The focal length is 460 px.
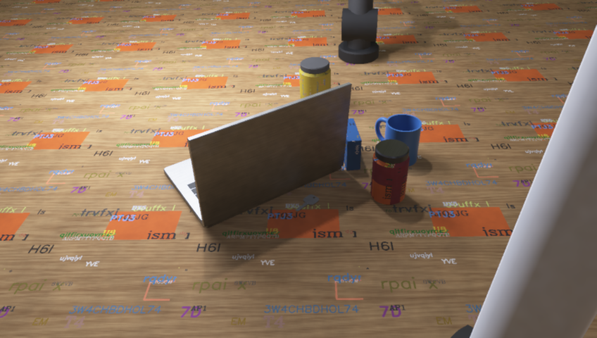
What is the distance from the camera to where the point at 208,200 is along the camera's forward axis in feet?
2.473

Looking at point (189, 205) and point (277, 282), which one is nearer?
point (277, 282)

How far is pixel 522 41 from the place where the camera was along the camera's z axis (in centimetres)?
141.6

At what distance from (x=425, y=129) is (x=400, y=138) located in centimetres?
17.6

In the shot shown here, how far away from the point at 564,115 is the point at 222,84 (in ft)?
3.499

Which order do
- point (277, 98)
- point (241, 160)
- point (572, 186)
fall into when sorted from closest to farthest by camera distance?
point (572, 186) < point (241, 160) < point (277, 98)

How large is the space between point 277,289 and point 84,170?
523mm

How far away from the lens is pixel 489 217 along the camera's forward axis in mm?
789

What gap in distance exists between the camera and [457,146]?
3.174 ft

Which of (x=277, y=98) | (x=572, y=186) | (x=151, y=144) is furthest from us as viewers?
(x=277, y=98)

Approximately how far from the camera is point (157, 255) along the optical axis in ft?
2.450

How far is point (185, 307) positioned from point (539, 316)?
1.619 feet

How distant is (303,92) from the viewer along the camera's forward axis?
43.41 inches

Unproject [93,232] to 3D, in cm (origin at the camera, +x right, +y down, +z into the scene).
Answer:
(-35.8, 11.1, 79.7)

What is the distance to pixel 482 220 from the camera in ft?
2.573

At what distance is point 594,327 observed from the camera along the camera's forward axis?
2.008 ft

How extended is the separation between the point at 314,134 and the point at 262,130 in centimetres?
11.6

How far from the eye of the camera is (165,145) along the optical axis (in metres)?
1.015

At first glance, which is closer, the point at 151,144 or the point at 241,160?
the point at 241,160

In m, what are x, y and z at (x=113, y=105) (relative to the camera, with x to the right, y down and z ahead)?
(-0.476, -0.162, 1.176)

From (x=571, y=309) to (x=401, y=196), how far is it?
1.710ft

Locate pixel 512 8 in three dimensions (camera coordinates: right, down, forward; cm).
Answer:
(78.5, -59.1, 167.8)
